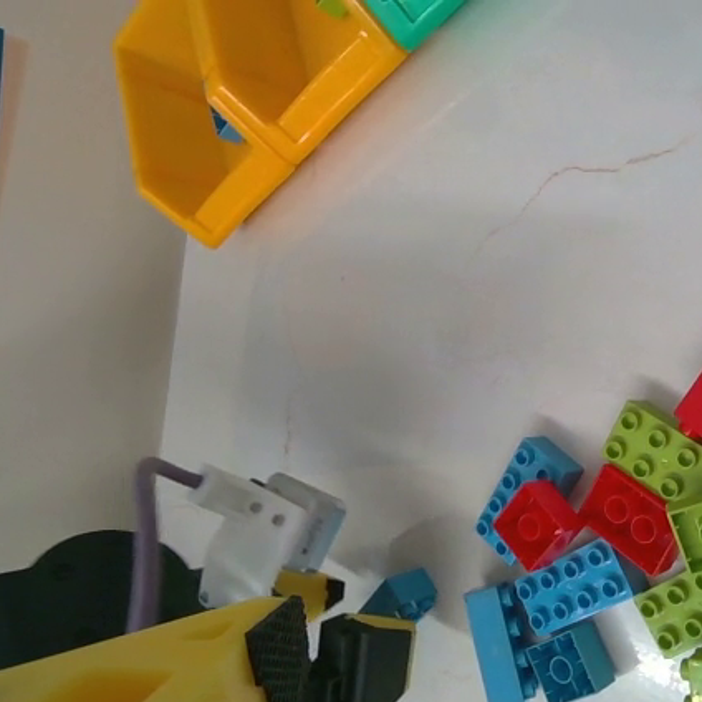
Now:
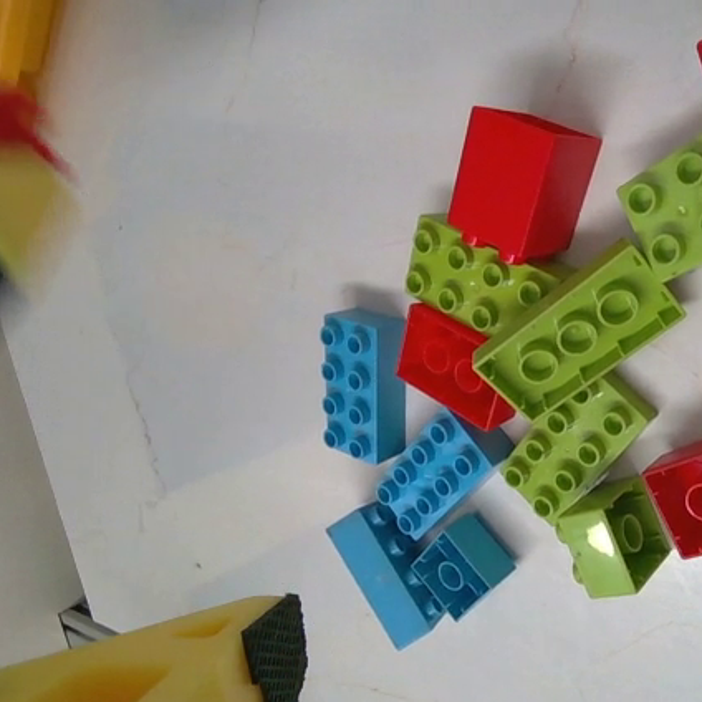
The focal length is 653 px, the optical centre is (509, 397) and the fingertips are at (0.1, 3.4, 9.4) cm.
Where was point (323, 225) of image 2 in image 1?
[536, 361]
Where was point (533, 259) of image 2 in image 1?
out of view
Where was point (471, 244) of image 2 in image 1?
[682, 433]
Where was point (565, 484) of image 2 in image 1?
[692, 630]
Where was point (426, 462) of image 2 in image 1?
[575, 577]
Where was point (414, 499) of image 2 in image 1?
[552, 602]
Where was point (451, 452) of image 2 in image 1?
[600, 575]
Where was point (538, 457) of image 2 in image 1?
[677, 602]
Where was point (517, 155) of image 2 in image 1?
out of view
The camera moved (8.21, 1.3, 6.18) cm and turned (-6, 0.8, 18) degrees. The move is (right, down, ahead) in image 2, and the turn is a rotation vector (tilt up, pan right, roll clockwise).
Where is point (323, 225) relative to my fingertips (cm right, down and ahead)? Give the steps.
Match in image 1: (536, 361)
Lens distortion: small
With the camera's turn undone = (536, 361) rotated by (6, -0.8, -18) degrees = (504, 288)
Shift in x = 504 − 323 = 181 px
Pixels from centre = 504 − 509 = -5 px
Depth = (focal length × move right − pixels from centre × move ahead) / shift = (653 × 8.21 − (-5) × 6.18) / 181 = (5361.13 − (-30.9)) / 181 = 5392.03 / 181 = 29.8 cm
Right of the camera = (x − centre x) × depth / focal length = (323 − 509) × 29.8 / 653 = -8.5 cm
Down from the camera = (y − centre y) × depth / focal length = (225 − 397) × 29.8 / 653 = -7.8 cm
Offset = (right, down, depth) − fingertips = (-8.5, -7.8, 29.8) − (0.1, 3.4, 9.4) = (-8.6, -11.2, 20.4) cm
If I closed now, would that point be between the fingertips? no
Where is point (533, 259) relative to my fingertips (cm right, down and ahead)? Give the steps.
Match in image 1: out of view, so can't triangulate
Estimated depth ≈ 22.1 cm
Right of the camera = (x − centre x) × depth / focal length = (533 − 509) × 22.1 / 653 = 0.8 cm
Down from the camera = (y − centre y) × depth / focal length = (259 − 397) × 22.1 / 653 = -4.7 cm
Offset = (right, down, depth) − fingertips = (0.8, -4.7, 22.1) − (0.1, 3.4, 9.4) = (0.7, -8.1, 12.7) cm
If I closed now, would that point be between the fingertips? no
